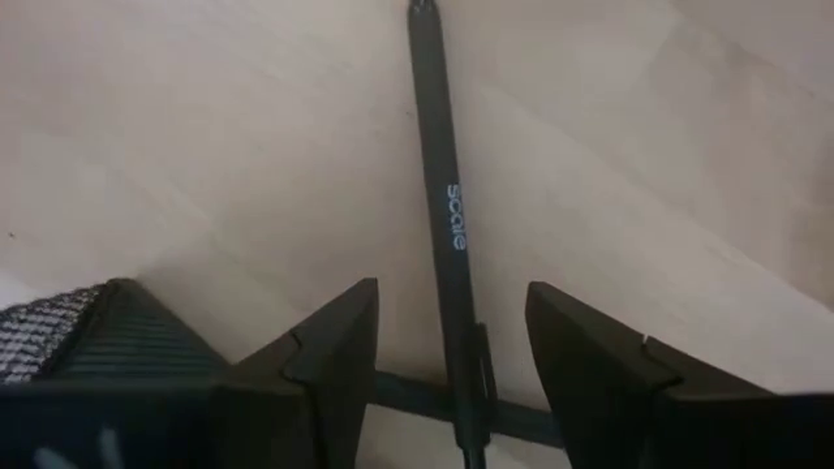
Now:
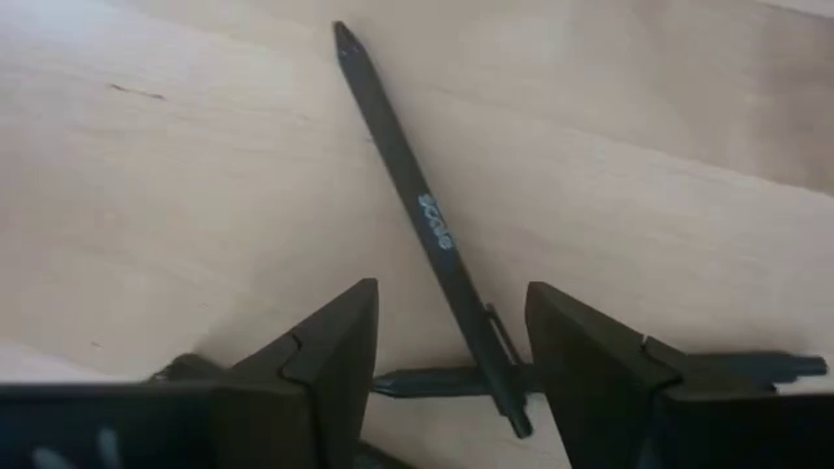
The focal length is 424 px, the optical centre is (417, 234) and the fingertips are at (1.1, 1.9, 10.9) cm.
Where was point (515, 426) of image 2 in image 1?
[468, 465]
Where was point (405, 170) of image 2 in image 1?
[441, 154]
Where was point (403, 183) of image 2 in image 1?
[433, 167]
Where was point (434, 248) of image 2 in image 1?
[445, 245]
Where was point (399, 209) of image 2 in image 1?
[419, 194]
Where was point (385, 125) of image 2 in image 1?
[434, 100]
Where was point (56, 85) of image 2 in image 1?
out of view
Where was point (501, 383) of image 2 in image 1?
[467, 412]
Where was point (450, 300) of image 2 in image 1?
[442, 304]
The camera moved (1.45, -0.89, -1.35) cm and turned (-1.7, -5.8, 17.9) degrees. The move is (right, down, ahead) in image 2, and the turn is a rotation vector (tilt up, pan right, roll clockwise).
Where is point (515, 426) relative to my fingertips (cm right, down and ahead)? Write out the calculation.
In image 1: (468, 465)
Lens distortion: small
With the camera's turn undone = (468, 465) rotated by (1.7, 5.8, -17.9) degrees = (578, 421)
Disparity in x = 578 - 515 = 63 px
Pixels from centre = 578 - 417 = 161 px
Depth = (focal length · move right - pixels from centre · move ahead) / disparity = (424 · 1.45 - 161 · (-1.35)) / 63 = (614.8 - (-217.35)) / 63 = 832.15 / 63 = 13.2 cm
Right of the camera = (x - centre x) · depth / focal length = (515 - 417) · 13.2 / 424 = 3.1 cm
Down from the camera = (y - centre y) · depth / focal length = (426 - 234) · 13.2 / 424 = 6.0 cm
From the fingertips = (right, down, depth) - fingertips = (3.1, 6.0, 13.2) - (1.1, 1.9, 10.9) = (2.0, 4.1, 2.3) cm
Between the fingers? no
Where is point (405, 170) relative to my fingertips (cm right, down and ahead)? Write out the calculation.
In image 1: (441, 154)
Lens distortion: small
With the camera's turn undone = (441, 154) rotated by (1.7, 5.8, -17.9) degrees = (456, 130)
Disparity in x = 456 - 405 = 51 px
Pixels from centre = 456 - 417 = 39 px
Depth = (focal length · move right - pixels from centre · move ahead) / disparity = (424 · 1.45 - 39 · (-1.35)) / 51 = (614.8 - (-52.65)) / 51 = 667.45 / 51 = 13.1 cm
Right of the camera = (x - centre x) · depth / focal length = (405 - 417) · 13.1 / 424 = -0.4 cm
Down from the camera = (y - centre y) · depth / focal length = (170 - 234) · 13.1 / 424 = -2.0 cm
From the fingertips = (right, down, depth) - fingertips = (-0.4, -2.0, 13.1) - (1.1, 1.9, 10.9) = (-1.5, -3.9, 2.2) cm
Between the fingers? no
